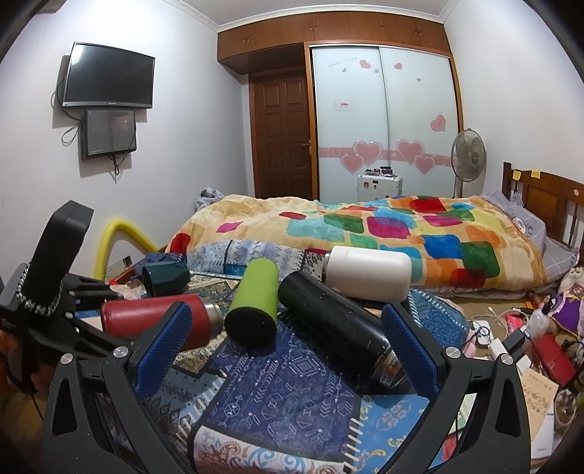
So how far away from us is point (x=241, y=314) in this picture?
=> 0.247 meters
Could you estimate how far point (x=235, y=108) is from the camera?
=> 2.428 meters
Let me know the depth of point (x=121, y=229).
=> 1.139 meters
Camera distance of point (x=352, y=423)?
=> 0.153 meters
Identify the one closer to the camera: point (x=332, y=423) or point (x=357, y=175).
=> Point (x=332, y=423)
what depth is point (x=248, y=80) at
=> 2.446 meters
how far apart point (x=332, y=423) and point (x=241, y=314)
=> 0.156 meters
